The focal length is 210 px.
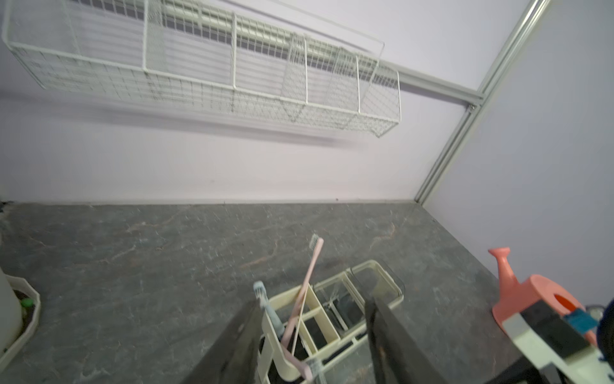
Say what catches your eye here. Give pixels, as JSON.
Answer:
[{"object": "pink toothbrush", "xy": [314, 260]}]

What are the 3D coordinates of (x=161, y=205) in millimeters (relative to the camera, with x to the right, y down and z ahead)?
(-349, 35, 506)

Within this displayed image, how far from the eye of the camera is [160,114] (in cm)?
44.9

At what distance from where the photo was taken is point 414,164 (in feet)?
2.594

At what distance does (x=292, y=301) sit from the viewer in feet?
0.999

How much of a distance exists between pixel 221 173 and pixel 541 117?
0.879m

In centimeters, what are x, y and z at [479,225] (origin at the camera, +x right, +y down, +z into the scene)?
(56.1, 11.1, 71.0)

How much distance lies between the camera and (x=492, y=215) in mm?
681

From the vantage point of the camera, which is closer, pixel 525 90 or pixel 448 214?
pixel 525 90

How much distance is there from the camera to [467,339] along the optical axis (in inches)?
17.23

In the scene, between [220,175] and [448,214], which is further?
[448,214]

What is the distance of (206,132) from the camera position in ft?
1.633

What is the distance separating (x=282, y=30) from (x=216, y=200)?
1.348ft

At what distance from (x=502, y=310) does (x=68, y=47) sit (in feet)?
3.168

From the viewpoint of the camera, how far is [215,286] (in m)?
0.391

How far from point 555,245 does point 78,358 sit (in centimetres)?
97.8

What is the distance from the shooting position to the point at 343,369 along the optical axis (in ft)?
1.115
